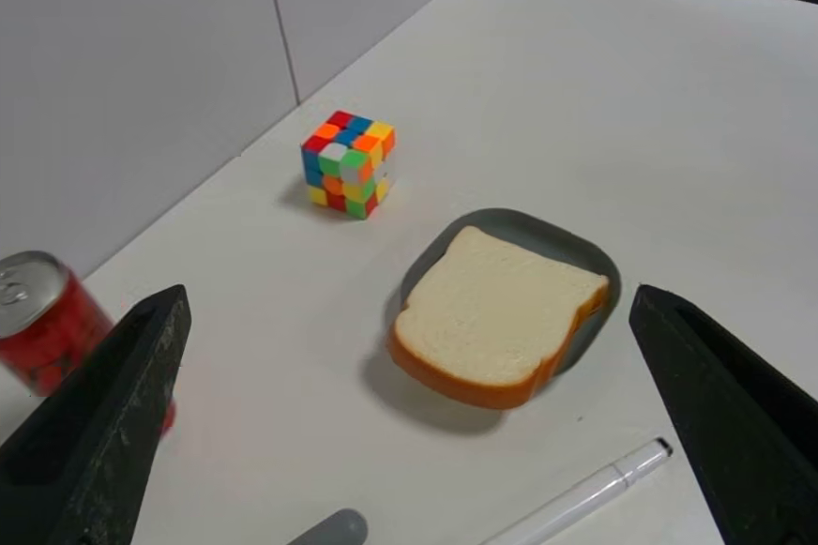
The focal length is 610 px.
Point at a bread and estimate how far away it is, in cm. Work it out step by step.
Position in the image: (500, 303)
Edge pixels: (429, 269), (558, 362)
Size in pixels = sqrt((558 - 429)**2 + (362 - 269)**2) = 159 px
Physical size ~ 10.4 cm
Depth = focal length * physical size / size in pixels = 610 * 10.4 / 159 = 39.9 cm
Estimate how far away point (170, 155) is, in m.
0.504
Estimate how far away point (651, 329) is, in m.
0.116
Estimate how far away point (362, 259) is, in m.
0.474
